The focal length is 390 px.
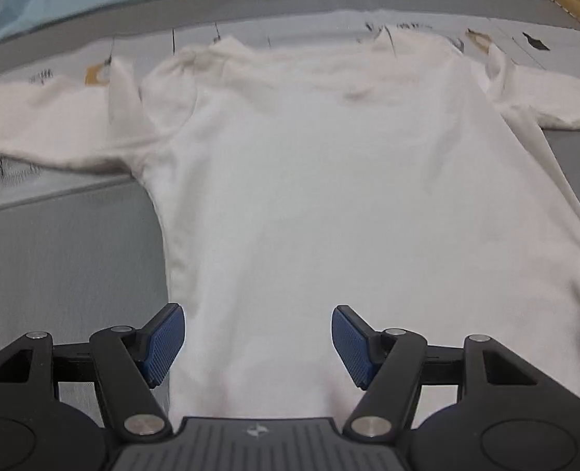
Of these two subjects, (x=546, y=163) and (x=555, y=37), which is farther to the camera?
(x=555, y=37)

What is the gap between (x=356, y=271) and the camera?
0.29 m

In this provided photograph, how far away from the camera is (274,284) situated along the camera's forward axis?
0.28m

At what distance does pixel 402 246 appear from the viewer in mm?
303

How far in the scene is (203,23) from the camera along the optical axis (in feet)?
1.73

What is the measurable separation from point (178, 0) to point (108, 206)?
48.1 centimetres

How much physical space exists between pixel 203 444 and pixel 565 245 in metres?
0.38

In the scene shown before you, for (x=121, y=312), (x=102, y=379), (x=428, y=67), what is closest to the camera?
(x=102, y=379)

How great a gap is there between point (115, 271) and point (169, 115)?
0.19 metres

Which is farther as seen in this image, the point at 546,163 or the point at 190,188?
the point at 546,163

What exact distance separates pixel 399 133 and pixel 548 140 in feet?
0.71

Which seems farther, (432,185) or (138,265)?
(432,185)

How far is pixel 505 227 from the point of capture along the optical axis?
0.32m

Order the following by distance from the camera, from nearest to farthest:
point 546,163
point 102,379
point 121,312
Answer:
point 102,379
point 121,312
point 546,163

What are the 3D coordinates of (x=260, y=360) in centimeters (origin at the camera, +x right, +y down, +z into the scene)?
(-1.9, 8.4, 24.9)

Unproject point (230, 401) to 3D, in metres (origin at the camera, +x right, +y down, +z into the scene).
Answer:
(-0.037, 0.108, 0.232)

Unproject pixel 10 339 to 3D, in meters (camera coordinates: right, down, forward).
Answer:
(-0.222, 0.087, 0.243)

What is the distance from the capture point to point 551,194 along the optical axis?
34.3 centimetres

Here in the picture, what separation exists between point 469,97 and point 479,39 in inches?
8.67

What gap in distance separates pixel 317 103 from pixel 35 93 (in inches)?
15.05

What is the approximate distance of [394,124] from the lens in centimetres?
39.2

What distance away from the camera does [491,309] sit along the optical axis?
0.27 m

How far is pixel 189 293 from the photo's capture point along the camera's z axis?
0.27 metres
